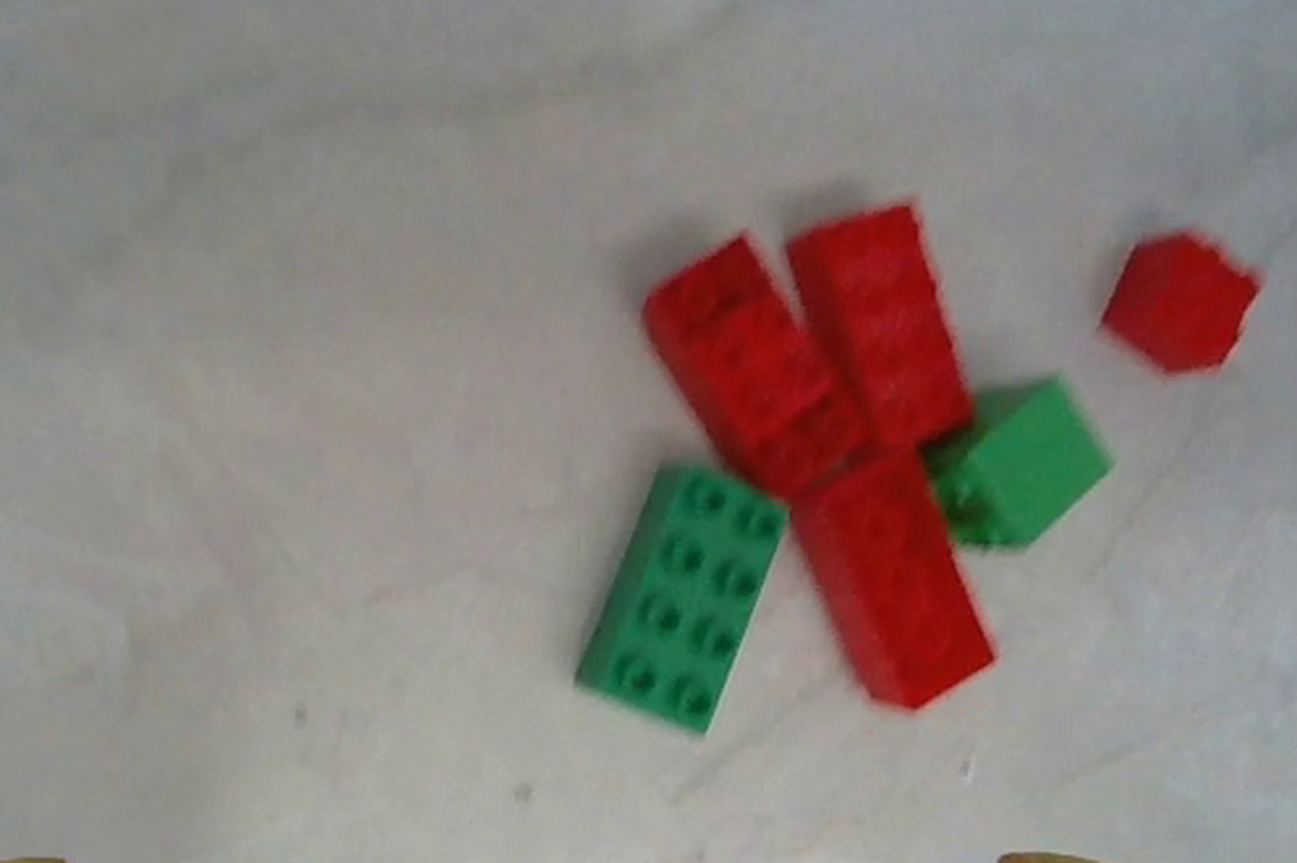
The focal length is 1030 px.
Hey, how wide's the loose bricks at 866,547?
36 mm
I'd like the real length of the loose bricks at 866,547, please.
67 mm
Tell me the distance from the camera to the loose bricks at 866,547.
271 mm
